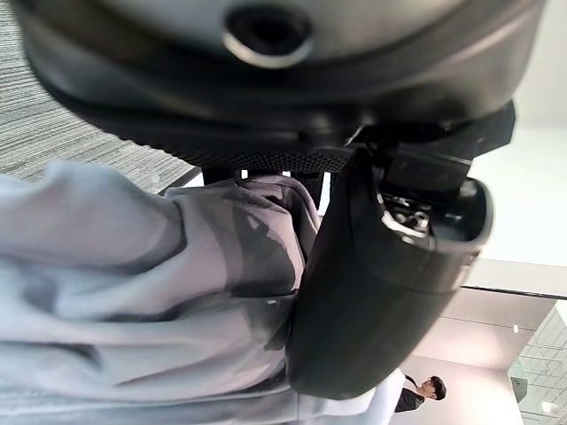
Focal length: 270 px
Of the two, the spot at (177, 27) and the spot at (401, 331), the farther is the spot at (401, 331).
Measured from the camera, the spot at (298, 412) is 10.3 cm away.
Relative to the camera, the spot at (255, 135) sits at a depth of 6.1 cm.
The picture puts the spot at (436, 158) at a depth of 6.5 cm.
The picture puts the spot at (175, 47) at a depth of 4.5 cm.
